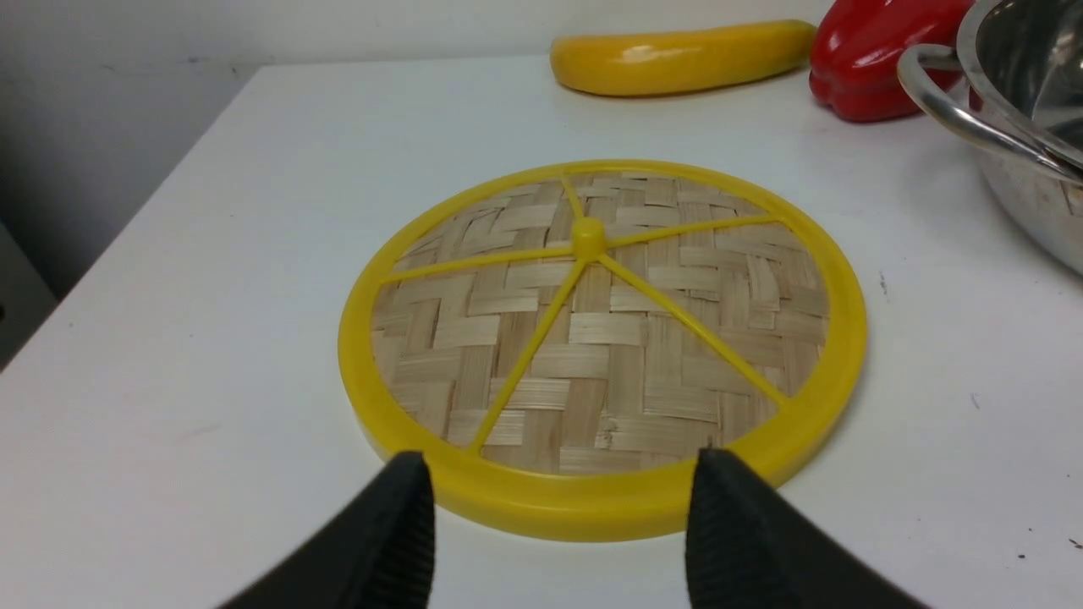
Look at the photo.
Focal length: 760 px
Relative to the shiny pot at (1017, 56), the lid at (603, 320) is on the left in the image.
The vertical direction in the picture that takes the shiny pot at (1017, 56) to the lid is down.
